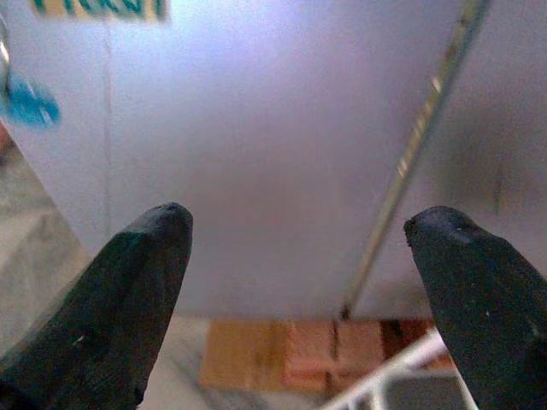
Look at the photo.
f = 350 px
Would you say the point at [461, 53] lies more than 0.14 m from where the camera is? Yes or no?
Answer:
Yes
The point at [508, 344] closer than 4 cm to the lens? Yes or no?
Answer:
No
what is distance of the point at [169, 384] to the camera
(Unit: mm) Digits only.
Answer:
822
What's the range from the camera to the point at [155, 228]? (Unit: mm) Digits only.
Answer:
79
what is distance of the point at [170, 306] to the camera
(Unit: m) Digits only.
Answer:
0.086
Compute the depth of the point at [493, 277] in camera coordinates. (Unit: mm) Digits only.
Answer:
66
